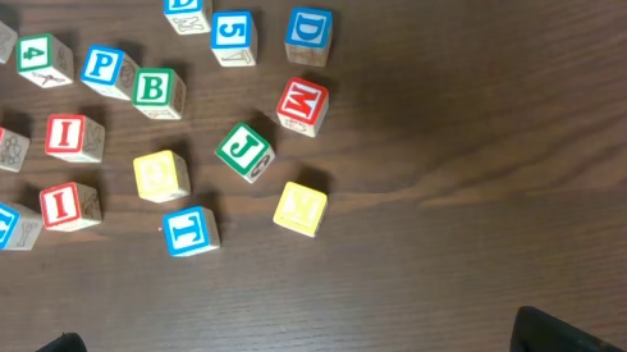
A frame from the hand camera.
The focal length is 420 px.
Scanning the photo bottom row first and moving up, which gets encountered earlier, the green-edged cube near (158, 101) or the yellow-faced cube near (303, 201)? the yellow-faced cube
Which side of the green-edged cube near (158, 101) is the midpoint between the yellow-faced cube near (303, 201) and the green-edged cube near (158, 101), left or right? right
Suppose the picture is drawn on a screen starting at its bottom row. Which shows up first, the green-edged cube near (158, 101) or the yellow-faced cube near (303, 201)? the yellow-faced cube
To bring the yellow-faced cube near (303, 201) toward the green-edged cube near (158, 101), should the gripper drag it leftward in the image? yes
